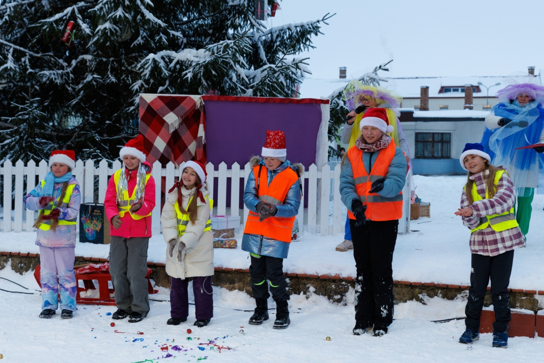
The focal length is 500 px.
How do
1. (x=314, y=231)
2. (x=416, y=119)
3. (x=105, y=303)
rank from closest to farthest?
(x=105, y=303), (x=314, y=231), (x=416, y=119)

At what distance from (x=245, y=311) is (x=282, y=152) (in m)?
1.60

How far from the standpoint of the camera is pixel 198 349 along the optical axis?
375 centimetres

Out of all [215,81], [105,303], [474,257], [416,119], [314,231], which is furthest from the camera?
[416,119]

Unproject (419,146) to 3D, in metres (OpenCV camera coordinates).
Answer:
(7.69, -1.82, 25.98)

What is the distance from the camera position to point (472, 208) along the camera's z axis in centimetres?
387

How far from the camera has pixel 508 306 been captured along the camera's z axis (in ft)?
12.8

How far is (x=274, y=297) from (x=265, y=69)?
518 cm

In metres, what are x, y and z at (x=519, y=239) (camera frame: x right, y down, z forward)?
(1.91, 0.45, 3.85)

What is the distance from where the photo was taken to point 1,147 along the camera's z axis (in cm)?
838

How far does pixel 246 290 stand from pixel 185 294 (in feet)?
2.60

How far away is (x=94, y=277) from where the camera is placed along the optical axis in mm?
4904

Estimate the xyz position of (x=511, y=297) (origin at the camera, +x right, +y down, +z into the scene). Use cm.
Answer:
(206, 100, 430)

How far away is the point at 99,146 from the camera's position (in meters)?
8.88

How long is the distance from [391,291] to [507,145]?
2.46 meters

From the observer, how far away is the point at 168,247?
14.4ft

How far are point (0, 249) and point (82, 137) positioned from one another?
3556 mm

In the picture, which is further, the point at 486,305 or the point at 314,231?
the point at 314,231

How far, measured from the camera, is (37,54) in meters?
8.78

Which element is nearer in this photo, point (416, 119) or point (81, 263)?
point (81, 263)

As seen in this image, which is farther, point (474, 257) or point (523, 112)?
point (523, 112)

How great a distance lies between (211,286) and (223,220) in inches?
59.2

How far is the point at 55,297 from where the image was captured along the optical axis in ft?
15.0
